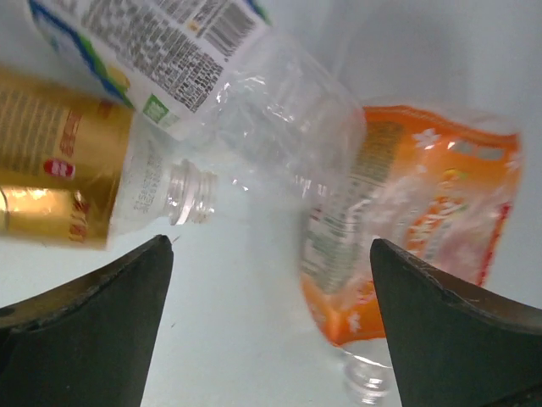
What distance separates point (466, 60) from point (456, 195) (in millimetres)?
135

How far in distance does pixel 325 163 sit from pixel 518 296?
0.854 feet

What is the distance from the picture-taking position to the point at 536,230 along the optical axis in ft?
1.065

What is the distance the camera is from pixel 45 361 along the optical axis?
0.071 meters

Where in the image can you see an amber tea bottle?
(14,161)

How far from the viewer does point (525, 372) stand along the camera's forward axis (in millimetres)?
57

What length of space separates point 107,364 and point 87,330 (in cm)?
1.6

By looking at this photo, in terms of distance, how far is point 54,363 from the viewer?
0.241ft

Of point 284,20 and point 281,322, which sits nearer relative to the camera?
point 284,20

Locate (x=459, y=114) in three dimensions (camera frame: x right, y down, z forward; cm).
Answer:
(10.2, -4.8, 19.5)

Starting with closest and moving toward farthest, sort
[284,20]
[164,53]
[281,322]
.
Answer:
1. [164,53]
2. [284,20]
3. [281,322]

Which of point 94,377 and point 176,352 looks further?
point 176,352

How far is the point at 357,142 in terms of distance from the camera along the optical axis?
19.8cm

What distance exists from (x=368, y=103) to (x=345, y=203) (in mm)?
89

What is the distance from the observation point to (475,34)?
0.273 m

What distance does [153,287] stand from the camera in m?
0.131

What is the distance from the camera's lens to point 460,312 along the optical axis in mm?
78

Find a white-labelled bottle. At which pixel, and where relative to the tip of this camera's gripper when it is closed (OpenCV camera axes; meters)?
(167,51), offset (-0.039, -0.076, -0.009)

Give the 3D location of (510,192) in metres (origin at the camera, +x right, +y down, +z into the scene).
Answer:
(0.144, -0.006, 0.216)
